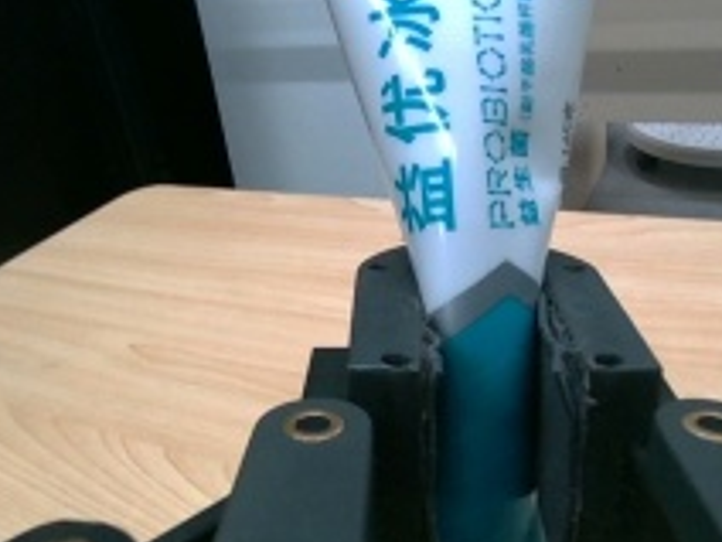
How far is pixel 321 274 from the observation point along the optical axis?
0.411m

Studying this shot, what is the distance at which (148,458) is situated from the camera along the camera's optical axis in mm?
298

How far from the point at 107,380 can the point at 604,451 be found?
315 mm

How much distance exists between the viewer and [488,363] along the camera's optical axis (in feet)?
0.278

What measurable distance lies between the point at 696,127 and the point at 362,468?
1.936 metres

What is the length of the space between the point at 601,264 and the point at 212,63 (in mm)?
1452

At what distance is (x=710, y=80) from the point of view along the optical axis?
1243 mm

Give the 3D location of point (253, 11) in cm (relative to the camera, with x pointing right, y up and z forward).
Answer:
(-22.2, 54.2, 155.8)

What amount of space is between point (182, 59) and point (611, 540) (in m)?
1.561

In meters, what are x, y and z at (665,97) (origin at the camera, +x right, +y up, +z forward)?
(0.550, 0.313, 1.295)

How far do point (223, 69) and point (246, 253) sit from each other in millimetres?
1315

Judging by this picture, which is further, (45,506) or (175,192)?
(175,192)

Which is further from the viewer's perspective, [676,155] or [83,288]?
[676,155]

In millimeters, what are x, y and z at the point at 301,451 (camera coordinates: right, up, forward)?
(-5, -16, 67)

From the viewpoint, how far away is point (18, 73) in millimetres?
1409

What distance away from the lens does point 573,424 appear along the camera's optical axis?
75mm

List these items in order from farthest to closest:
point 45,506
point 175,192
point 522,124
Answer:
point 175,192, point 45,506, point 522,124

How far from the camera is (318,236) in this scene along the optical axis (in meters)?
0.454

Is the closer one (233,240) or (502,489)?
(502,489)

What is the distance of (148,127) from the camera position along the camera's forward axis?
58.07 inches

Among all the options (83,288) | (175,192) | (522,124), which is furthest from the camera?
(175,192)

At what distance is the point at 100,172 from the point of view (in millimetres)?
1547

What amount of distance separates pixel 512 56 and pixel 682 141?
187.4 centimetres
